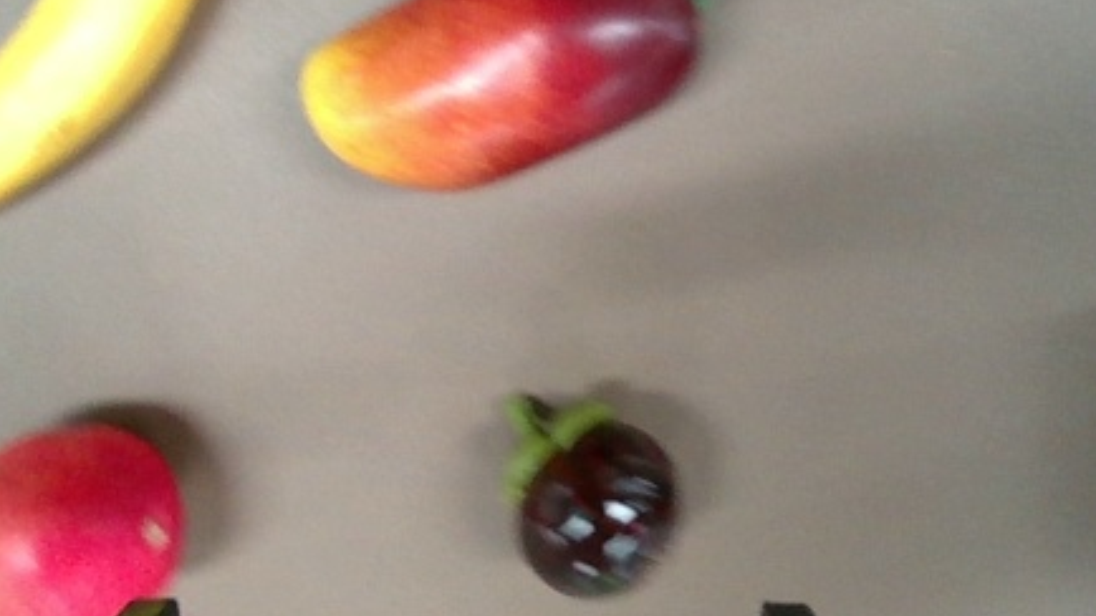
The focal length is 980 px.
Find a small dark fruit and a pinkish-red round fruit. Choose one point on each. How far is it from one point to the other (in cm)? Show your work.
Small dark fruit: at (594, 508), depth: about 32.1 cm
Pinkish-red round fruit: at (64, 536), depth: about 31.6 cm
Offset in the image plane: about 17.3 cm
Depth offset = 32.1 - 31.6 = 0.5 cm
Straight-line distance = sqrt(offset in the image plane^2 + depth offset^2) = sqrt(17.3^2 + 0.5^2) = 17.3 cm
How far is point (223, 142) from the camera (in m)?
0.343
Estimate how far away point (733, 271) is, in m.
0.347
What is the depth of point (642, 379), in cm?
36.0
